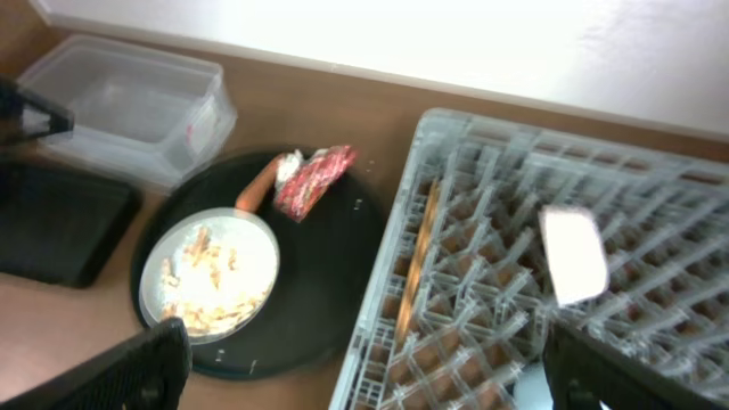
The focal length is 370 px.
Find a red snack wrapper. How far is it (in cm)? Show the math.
Pixel: (302, 189)
Opposite edges: (283, 211), (341, 146)
Apparent size = sqrt((341 - 283)^2 + (211 - 146)^2) = 87 px
Physical size ≈ 13.6 cm
Depth = focal length * physical size / apparent size = 370 * 13.6 / 87 = 57.8 cm
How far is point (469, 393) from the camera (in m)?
0.412
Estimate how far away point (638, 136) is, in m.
0.646
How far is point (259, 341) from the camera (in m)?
0.471
